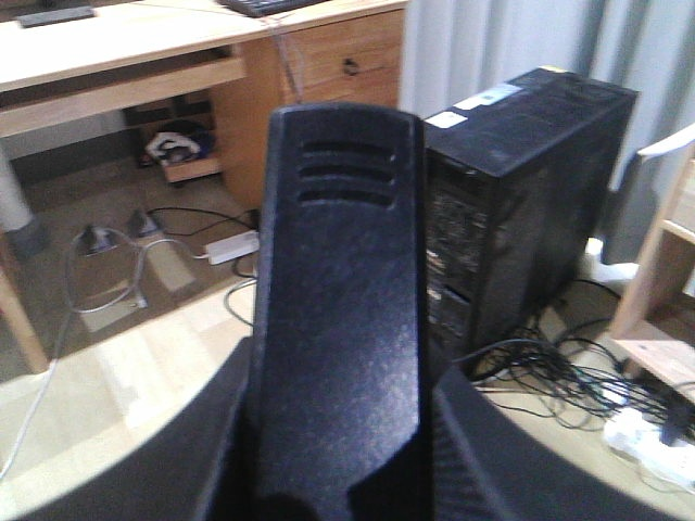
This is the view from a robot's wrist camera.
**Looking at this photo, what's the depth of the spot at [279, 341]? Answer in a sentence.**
By my estimate, the spot at [279, 341] is 3.8 in from the camera.

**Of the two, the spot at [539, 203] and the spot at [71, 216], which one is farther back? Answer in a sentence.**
When the spot at [539, 203] and the spot at [71, 216] are compared by camera distance, the farther is the spot at [71, 216].

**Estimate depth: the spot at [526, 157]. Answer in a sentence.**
The spot at [526, 157] is at a depth of 40.4 in.

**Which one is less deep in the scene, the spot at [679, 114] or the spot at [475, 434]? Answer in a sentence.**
In the comparison between the spot at [679, 114] and the spot at [475, 434], the closer to the camera is the spot at [475, 434].

